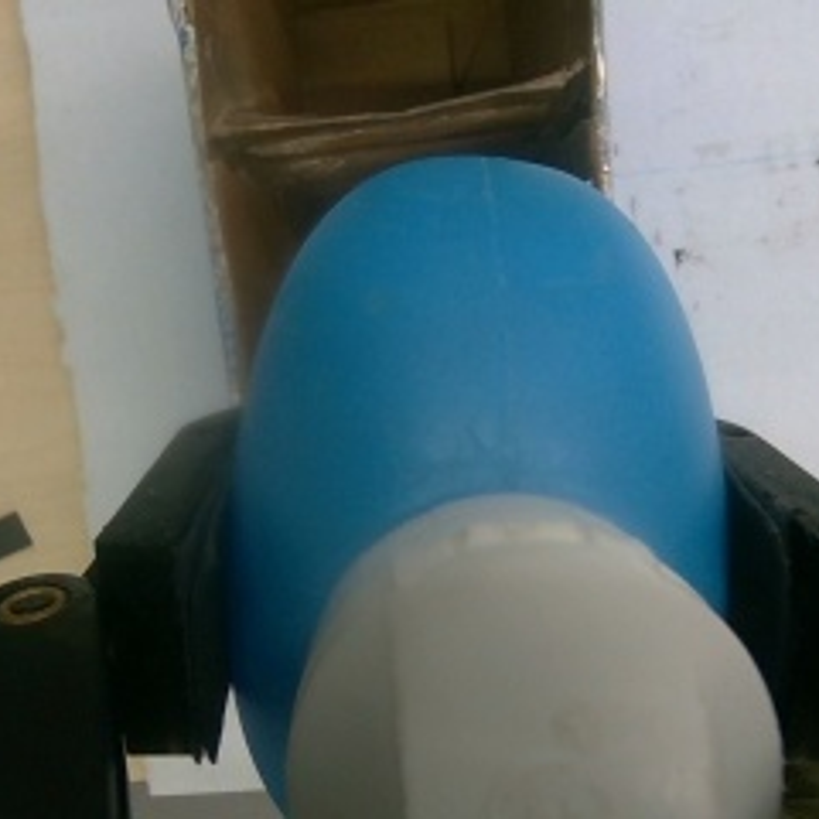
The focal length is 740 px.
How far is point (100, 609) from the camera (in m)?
0.072
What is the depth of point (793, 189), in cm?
34.5
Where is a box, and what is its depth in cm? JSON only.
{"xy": [397, 76], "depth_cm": 34.1}
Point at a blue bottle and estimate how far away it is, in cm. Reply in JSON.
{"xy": [465, 424], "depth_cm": 7.5}
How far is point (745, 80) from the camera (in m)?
0.340
